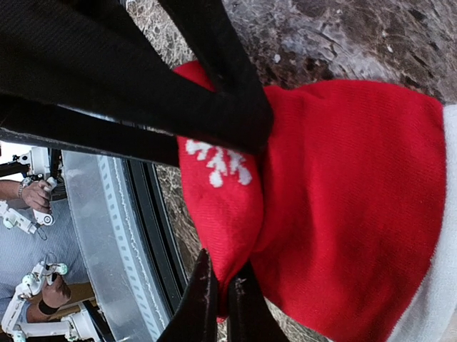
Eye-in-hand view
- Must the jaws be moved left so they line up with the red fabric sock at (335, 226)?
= No.
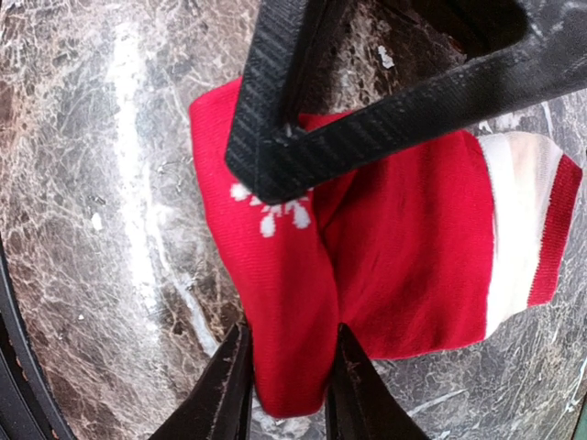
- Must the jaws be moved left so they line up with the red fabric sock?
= No.
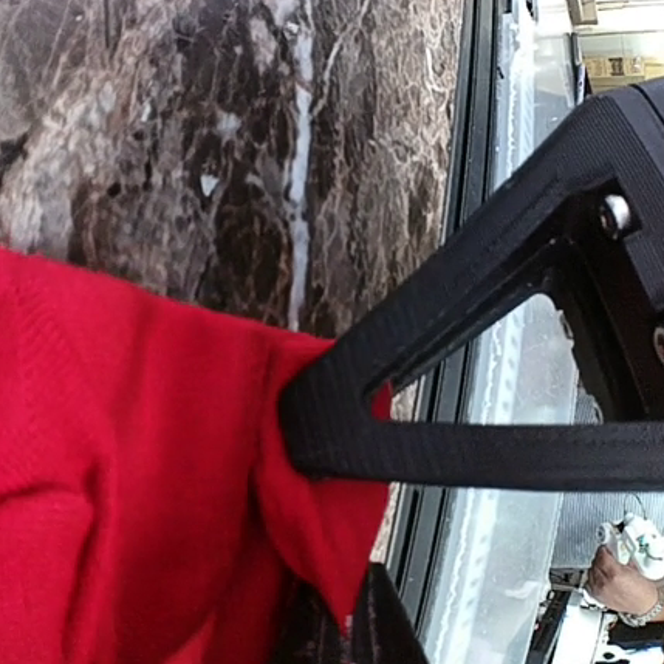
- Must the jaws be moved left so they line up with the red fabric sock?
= Yes.
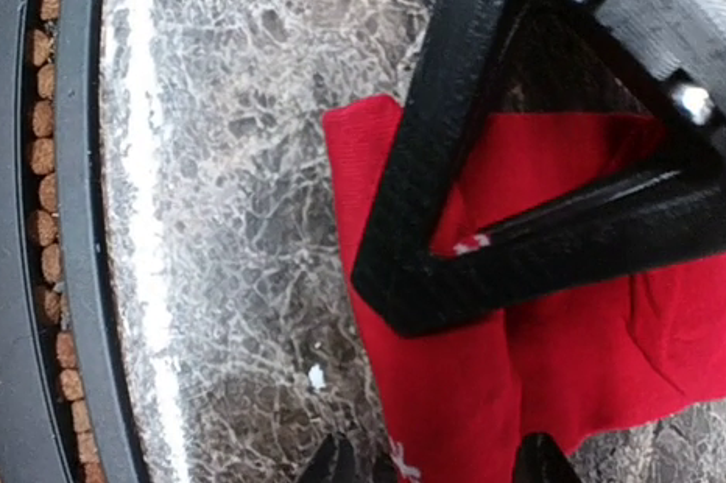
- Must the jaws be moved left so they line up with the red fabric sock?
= No.
